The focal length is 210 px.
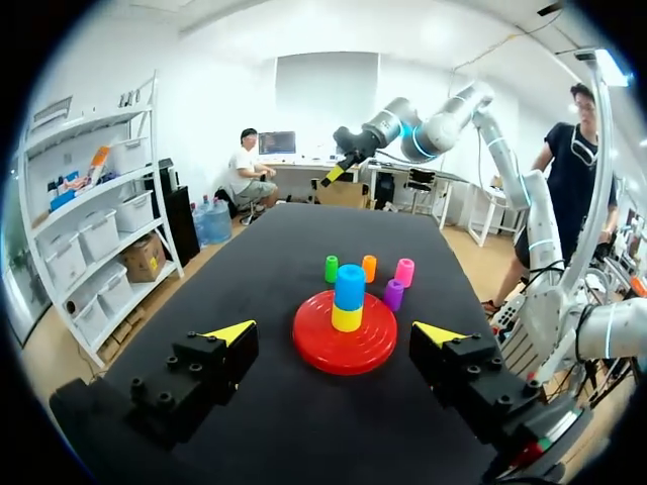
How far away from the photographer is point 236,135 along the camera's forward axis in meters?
2.479

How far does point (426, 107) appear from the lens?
244.3 centimetres

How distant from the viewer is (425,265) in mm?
533

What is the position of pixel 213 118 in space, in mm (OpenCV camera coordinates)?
(-1455, -1563, 1945)

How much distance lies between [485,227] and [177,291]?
2.751 metres

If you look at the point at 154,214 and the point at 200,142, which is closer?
the point at 154,214

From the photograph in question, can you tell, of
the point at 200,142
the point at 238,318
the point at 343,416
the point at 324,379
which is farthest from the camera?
the point at 200,142

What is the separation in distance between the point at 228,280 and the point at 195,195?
215.2 centimetres

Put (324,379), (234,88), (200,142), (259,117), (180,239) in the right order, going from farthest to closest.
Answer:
(259,117) → (234,88) → (200,142) → (180,239) → (324,379)

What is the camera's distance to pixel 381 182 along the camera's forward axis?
2.487m

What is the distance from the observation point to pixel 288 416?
0.199 m

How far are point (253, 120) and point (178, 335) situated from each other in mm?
3415

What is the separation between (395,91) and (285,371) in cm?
341.6

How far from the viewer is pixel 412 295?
1.386ft

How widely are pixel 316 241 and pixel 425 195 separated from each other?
2548 millimetres

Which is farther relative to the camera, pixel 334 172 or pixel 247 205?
pixel 247 205

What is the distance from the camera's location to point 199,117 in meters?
1.716

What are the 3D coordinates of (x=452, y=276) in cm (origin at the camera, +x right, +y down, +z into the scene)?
(30.9, 7.6, 48.9)

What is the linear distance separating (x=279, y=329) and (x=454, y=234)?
2.589 m

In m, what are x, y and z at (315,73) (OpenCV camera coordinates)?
(-0.267, -2.659, 2.450)

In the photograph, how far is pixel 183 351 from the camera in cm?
6.1

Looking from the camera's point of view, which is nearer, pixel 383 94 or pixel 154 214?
pixel 154 214

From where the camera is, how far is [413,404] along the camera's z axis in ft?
0.700
